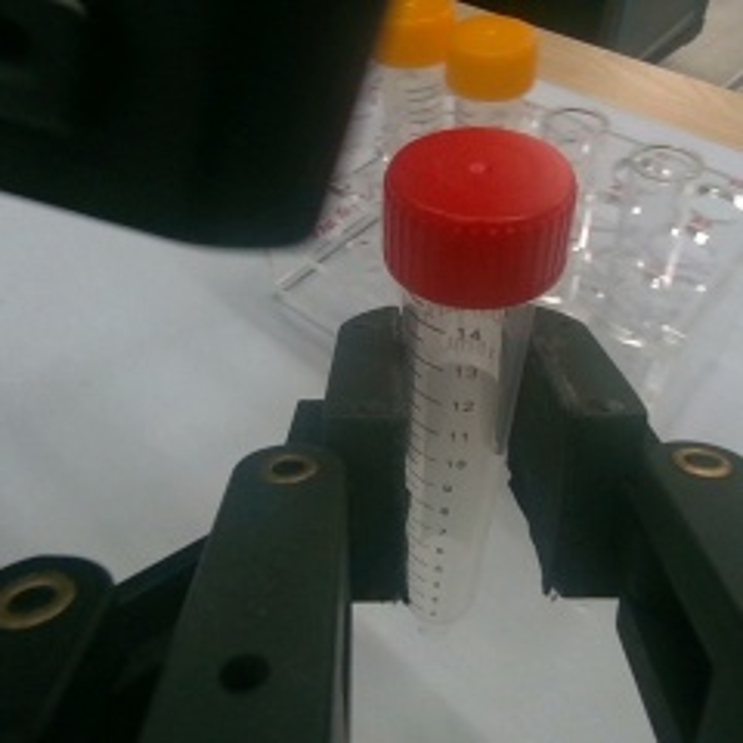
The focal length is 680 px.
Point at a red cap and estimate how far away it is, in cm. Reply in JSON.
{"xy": [478, 181], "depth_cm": 6.1}
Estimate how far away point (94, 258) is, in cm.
28.9
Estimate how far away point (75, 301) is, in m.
0.272
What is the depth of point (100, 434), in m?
0.229
